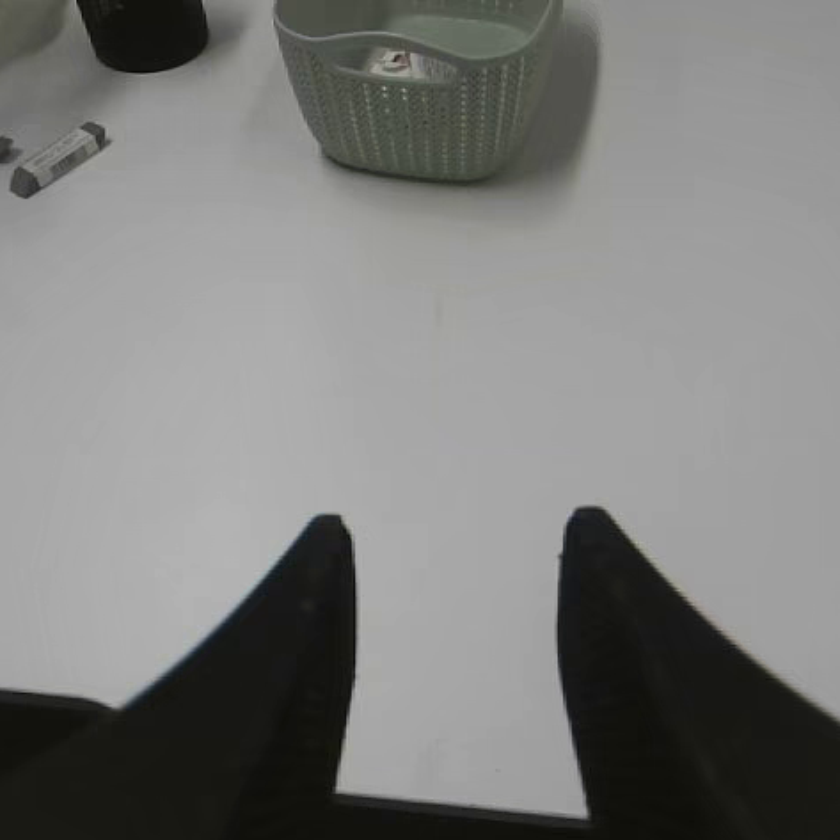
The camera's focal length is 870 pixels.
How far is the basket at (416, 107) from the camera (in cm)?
47.9
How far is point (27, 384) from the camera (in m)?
0.42
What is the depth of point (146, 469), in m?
0.39
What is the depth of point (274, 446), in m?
0.40
